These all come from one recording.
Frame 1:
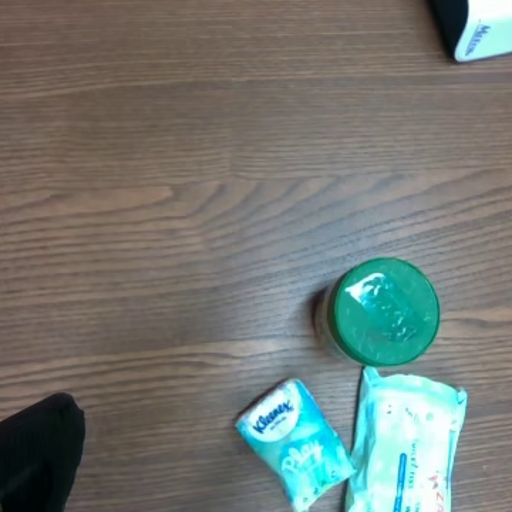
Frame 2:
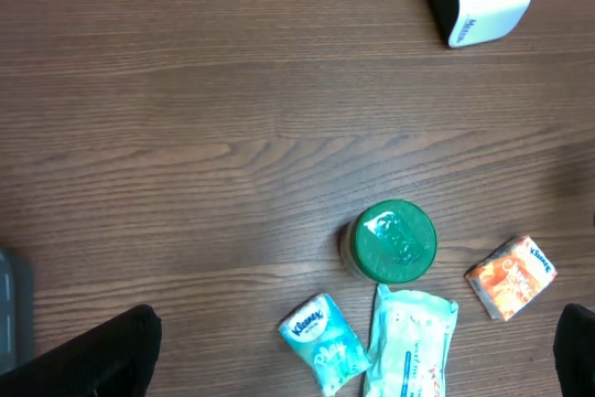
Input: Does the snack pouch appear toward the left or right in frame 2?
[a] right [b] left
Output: a
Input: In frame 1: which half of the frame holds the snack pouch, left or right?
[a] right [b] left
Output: a
